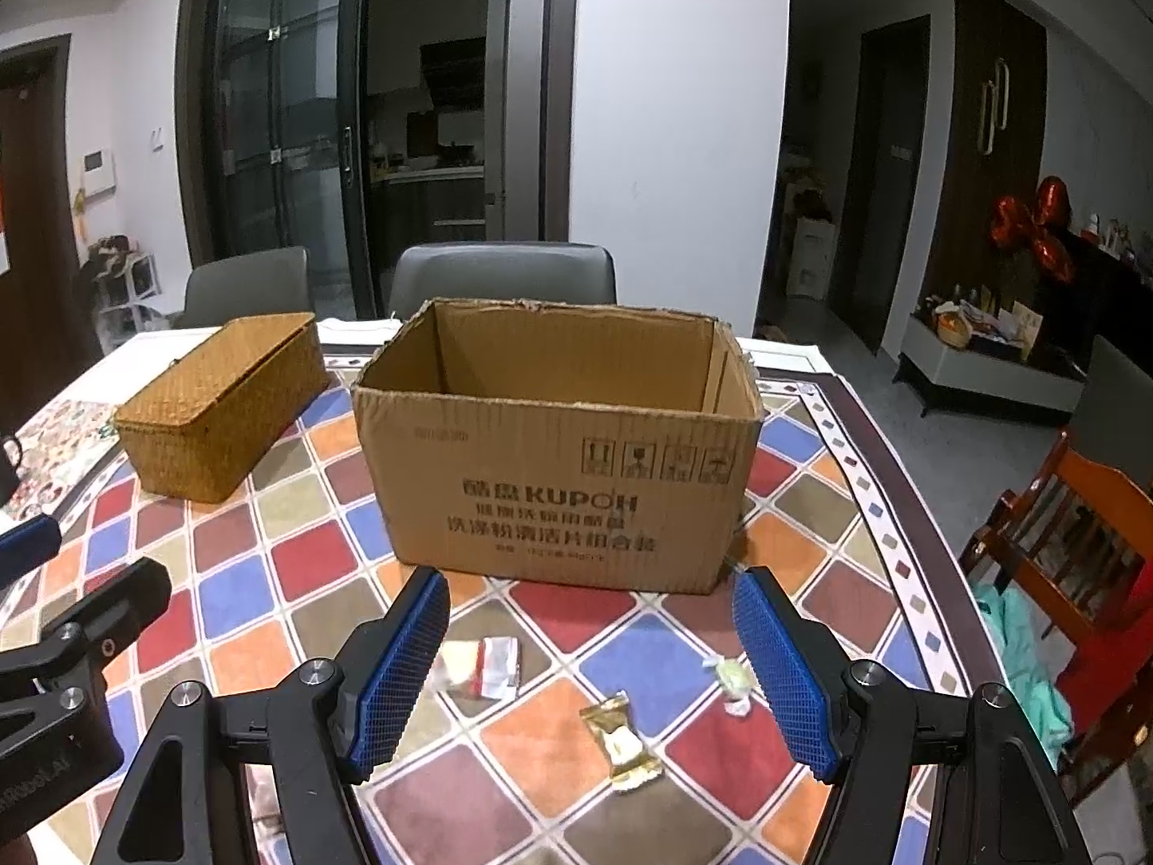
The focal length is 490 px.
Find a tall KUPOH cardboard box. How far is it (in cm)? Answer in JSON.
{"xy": [537, 441], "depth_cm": 25.8}
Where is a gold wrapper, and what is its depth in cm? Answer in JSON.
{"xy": [634, 766], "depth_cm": 22.2}
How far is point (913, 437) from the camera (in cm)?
183.7
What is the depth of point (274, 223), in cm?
145.4
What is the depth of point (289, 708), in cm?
6.1
